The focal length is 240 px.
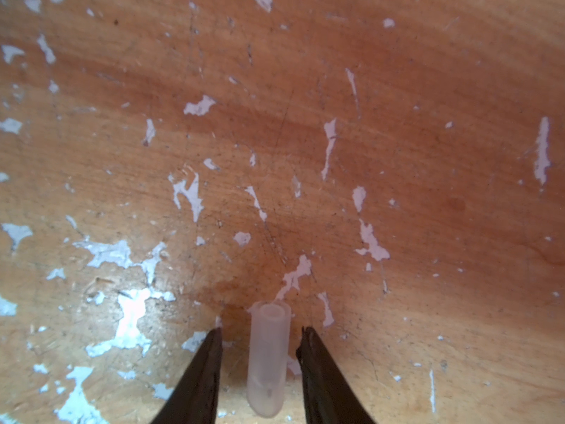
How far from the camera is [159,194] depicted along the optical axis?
8.7 cm

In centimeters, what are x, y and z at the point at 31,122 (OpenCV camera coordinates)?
(-8.9, -3.0, 7.6)

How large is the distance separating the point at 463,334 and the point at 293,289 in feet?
0.284

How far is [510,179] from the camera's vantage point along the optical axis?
0.387 ft

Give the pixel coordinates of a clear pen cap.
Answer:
[267,356]

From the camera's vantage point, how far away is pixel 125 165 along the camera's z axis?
0.083 meters

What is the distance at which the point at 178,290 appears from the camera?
0.303 ft

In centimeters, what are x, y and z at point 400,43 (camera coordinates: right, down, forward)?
(4.8, -6.5, 10.0)

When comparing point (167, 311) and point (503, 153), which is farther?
point (503, 153)

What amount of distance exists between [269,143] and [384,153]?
0.049m

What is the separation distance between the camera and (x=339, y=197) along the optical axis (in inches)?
4.02

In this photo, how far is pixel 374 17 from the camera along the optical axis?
0.318ft

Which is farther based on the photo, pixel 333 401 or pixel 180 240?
pixel 180 240

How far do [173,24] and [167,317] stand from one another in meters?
0.104

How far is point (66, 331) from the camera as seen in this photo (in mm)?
85

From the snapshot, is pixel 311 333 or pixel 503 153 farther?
pixel 503 153

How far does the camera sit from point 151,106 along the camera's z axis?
0.083 m

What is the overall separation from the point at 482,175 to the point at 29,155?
18.4 cm
